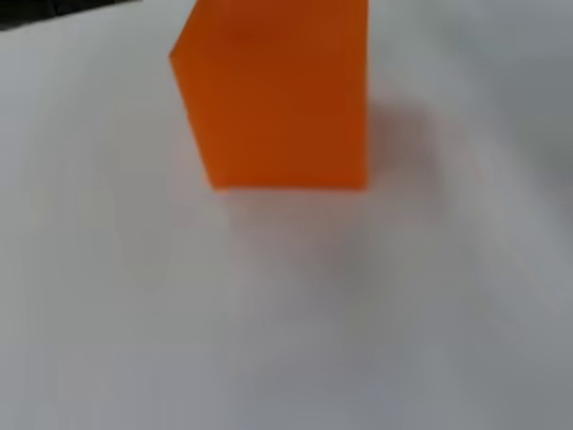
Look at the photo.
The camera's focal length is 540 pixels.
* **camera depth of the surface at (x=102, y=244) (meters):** 0.132
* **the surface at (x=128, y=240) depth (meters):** 0.132
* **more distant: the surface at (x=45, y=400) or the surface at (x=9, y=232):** surface at (x=9, y=232)
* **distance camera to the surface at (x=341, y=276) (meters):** 0.119
